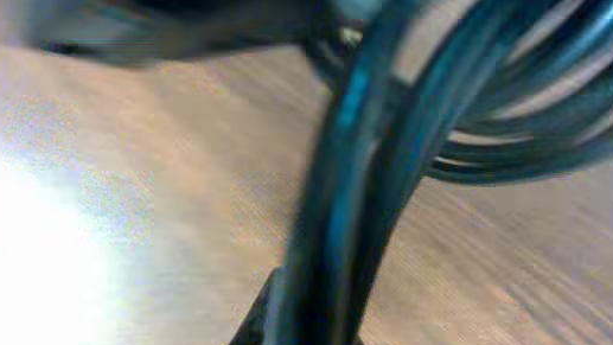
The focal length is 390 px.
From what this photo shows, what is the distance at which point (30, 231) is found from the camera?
0.798 feet

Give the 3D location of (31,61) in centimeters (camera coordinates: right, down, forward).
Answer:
(-22.9, -9.3, 31.1)

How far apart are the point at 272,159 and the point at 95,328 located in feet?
0.477

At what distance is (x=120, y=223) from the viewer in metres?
0.246

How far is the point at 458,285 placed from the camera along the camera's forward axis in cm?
23.1

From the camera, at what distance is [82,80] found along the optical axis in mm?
302

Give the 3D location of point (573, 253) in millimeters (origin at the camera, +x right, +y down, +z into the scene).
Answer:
(165, 50, 240)

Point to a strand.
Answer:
(342, 180)

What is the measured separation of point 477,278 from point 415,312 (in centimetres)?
4.4

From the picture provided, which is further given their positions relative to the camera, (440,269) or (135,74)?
(135,74)

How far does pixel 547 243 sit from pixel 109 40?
26.2cm

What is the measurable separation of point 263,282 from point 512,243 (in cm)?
15.6

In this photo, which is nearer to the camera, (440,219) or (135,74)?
(440,219)

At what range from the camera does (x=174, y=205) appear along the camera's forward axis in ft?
0.829

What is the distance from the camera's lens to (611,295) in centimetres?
22.9

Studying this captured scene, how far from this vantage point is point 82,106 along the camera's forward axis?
0.951 ft

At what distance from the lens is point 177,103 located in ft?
0.957

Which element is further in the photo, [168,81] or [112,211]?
[168,81]
